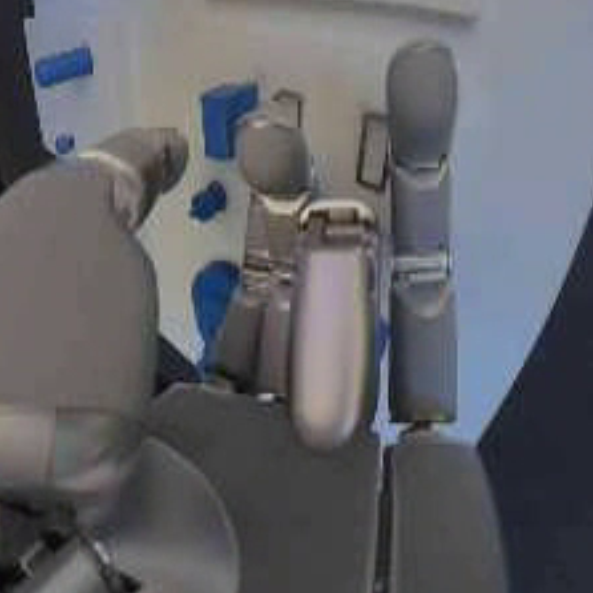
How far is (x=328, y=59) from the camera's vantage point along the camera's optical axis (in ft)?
0.403

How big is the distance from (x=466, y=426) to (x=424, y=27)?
0.463 ft

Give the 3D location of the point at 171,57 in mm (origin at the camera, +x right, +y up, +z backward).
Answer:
(-61, 98, -161)

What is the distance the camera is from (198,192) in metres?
0.203

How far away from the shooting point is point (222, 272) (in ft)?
0.684

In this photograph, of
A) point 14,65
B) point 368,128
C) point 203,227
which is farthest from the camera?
point 14,65

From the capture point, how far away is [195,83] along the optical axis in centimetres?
16.0

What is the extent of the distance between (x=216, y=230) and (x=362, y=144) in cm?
10.8

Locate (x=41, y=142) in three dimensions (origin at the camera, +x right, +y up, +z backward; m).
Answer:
(-0.283, 0.130, -0.321)

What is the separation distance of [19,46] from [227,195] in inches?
11.88

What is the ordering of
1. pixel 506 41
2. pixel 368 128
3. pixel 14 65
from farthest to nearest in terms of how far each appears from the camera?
1. pixel 14 65
2. pixel 368 128
3. pixel 506 41

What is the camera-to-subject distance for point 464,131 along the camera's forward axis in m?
0.116

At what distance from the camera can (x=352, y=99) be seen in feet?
0.409

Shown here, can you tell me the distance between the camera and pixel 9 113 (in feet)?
1.154

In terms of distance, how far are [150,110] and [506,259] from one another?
7.46 inches

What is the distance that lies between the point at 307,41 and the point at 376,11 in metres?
0.028

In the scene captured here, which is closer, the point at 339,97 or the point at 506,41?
the point at 506,41

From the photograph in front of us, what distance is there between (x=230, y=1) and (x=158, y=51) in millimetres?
56

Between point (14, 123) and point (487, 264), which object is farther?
point (14, 123)

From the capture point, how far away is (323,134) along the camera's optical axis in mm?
137

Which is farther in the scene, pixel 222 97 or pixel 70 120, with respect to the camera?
pixel 70 120

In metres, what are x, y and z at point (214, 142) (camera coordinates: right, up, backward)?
(-0.031, 0.048, -0.134)

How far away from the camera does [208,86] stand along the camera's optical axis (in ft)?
0.512
